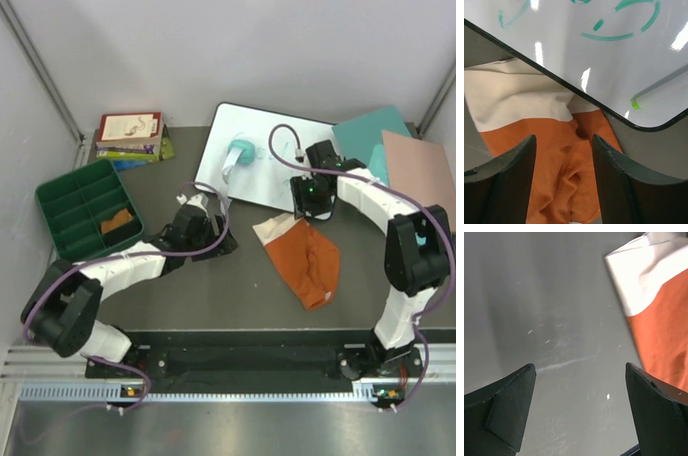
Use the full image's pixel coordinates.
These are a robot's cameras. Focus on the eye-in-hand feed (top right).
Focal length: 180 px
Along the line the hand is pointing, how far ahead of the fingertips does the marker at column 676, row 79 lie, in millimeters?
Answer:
15 mm
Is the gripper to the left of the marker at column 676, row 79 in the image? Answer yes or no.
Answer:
yes
